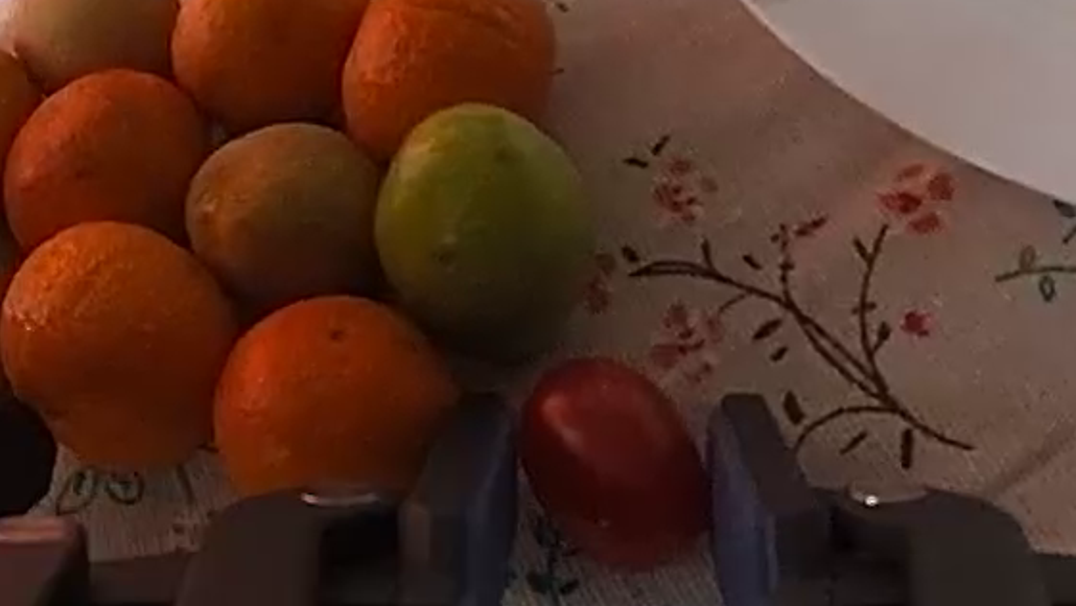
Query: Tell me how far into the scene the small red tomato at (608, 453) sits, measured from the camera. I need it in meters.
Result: 0.139 m.
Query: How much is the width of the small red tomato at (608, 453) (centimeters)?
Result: Roughly 1.7 cm.
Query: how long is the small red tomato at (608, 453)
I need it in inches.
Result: Probably 0.9 in.
